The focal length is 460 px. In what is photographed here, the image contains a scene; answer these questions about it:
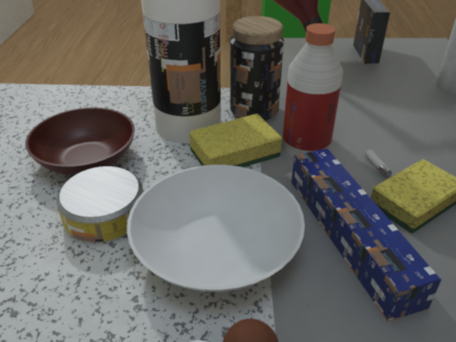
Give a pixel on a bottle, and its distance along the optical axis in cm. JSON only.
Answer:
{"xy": [312, 93], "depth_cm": 50.5}

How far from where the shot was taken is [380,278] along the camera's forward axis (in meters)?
0.38

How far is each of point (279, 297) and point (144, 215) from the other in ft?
0.49

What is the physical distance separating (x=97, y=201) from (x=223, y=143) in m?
0.16

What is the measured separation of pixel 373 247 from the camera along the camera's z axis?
396 mm

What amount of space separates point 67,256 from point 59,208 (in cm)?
4.7

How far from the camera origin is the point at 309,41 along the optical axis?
490 millimetres

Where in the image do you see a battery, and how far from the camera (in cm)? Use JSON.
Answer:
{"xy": [378, 163], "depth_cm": 54.1}

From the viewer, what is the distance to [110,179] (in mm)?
477

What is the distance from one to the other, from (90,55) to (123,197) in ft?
6.89

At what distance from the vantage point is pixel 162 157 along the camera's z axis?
56.7 centimetres

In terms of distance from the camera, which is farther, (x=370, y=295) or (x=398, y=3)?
(x=398, y=3)

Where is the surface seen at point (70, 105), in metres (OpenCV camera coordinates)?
(-0.227, -0.095, 0.667)

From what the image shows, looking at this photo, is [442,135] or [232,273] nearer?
[232,273]

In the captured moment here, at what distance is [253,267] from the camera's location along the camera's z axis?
1.387ft

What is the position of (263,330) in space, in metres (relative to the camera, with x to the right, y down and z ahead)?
(0.026, 0.115, 0.333)

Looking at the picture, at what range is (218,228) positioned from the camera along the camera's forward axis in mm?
465

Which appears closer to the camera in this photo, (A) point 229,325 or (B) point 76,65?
(A) point 229,325

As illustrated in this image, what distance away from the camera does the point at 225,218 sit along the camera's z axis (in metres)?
0.48
